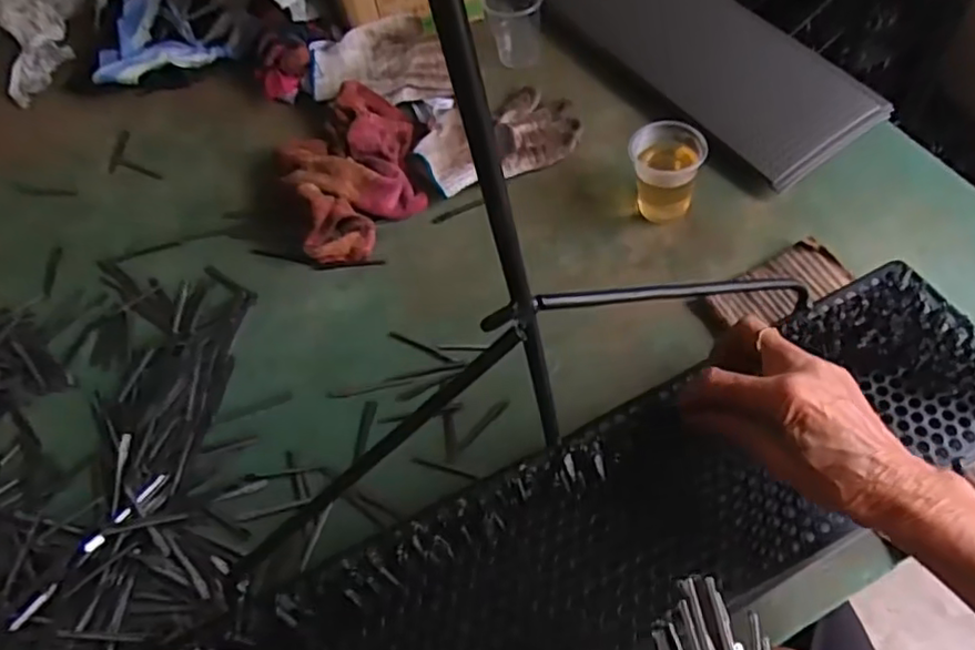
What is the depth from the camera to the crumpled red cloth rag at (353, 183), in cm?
67.1
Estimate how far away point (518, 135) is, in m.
0.69
